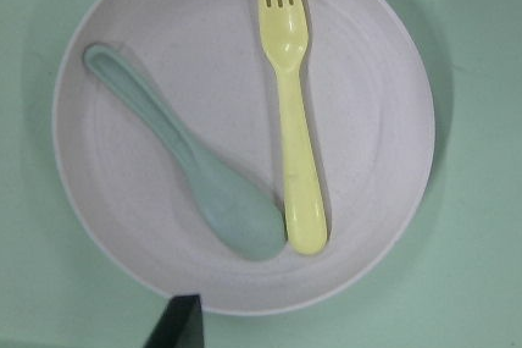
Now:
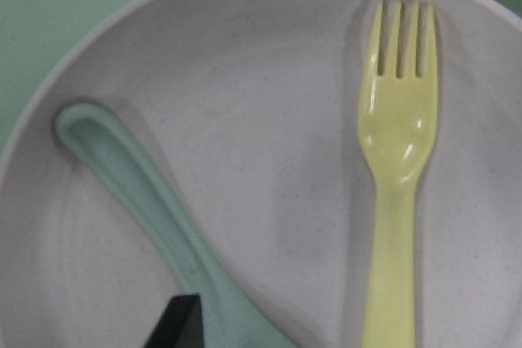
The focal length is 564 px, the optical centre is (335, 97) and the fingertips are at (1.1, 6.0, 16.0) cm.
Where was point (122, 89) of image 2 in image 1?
[120, 36]
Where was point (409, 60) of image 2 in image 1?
out of view
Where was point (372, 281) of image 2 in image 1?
[283, 133]
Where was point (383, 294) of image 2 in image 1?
[290, 139]
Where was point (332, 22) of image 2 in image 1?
out of view
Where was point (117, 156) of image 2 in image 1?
[123, 77]
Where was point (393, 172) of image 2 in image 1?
[286, 65]
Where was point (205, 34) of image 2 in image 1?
out of view
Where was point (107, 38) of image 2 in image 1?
[106, 3]
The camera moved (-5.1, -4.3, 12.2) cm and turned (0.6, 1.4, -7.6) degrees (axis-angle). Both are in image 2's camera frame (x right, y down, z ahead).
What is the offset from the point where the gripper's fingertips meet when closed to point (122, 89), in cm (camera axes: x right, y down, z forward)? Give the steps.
In image 1: (120, 36)
Lens distortion: small
Without the rotation = (120, 36) rotated by (-0.6, -1.4, 7.6) degrees = (114, 12)
Parallax in y = 12 - 89 = -77 px
Pixels from centre = 12 - 97 = -85 px
Depth = (focal length · move down - pixels from centre · move ahead) / parallax = (564 · (-4.3) - (-85) · 12.2) / (-77) = (-2425.2 - (-1037)) / (-77) = -1388.2 / (-77) = 18.0 cm
Right of the camera = (x - centre x) · depth / focal length = (122 - 335) · 18.0 / 564 = -6.8 cm
Down from the camera = (y - centre y) · depth / focal length = (89 - 97) · 18.0 / 564 = -0.3 cm
Offset = (right, down, depth) - fingertips = (-6.8, -0.3, 18.0) - (1.1, 6.0, 16.0) = (-7.9, -6.3, 2.0) cm
Would the fingertips close on that exact spot? no
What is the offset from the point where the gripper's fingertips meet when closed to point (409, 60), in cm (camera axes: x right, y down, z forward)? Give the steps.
In image 1: out of view, so can't triangulate
Depth ≈ 17.7 cm
Right of the camera = (x - centre x) · depth / focal length = (409 - 335) · 17.7 / 564 = 2.3 cm
Down from the camera = (y - centre y) · depth / focal length = (60 - 97) · 17.7 / 564 = -1.2 cm
Offset = (right, down, depth) - fingertips = (2.3, -1.2, 17.7) - (1.1, 6.0, 16.0) = (1.2, -7.2, 1.7) cm
Would the fingertips close on that exact spot? no
